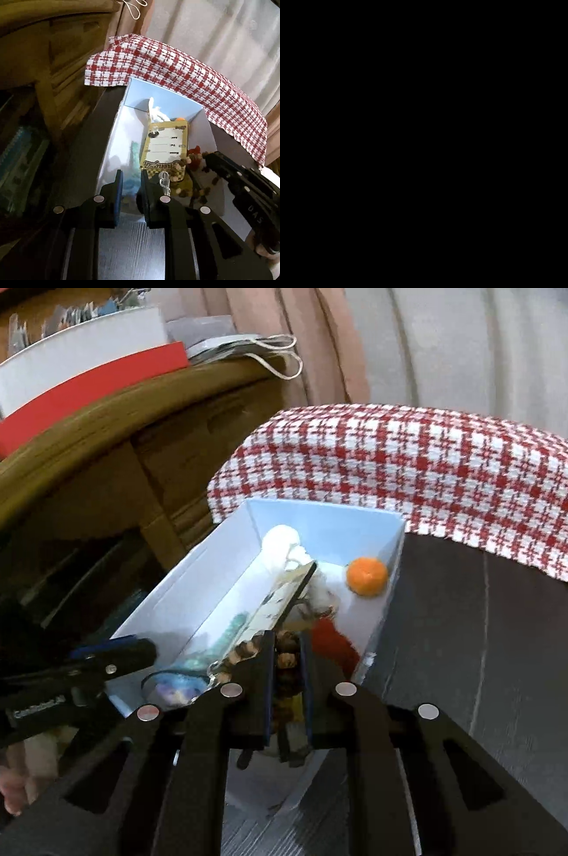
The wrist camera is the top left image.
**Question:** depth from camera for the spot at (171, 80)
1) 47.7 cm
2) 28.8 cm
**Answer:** 2

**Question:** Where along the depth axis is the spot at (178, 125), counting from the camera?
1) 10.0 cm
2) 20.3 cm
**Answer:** 2

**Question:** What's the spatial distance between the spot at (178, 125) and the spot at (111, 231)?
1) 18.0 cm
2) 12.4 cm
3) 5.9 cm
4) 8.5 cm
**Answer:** 1

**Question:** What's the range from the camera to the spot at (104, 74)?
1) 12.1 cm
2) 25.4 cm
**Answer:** 2

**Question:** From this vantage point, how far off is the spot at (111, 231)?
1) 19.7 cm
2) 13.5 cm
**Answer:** 2

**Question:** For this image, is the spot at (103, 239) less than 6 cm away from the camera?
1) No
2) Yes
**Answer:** 1

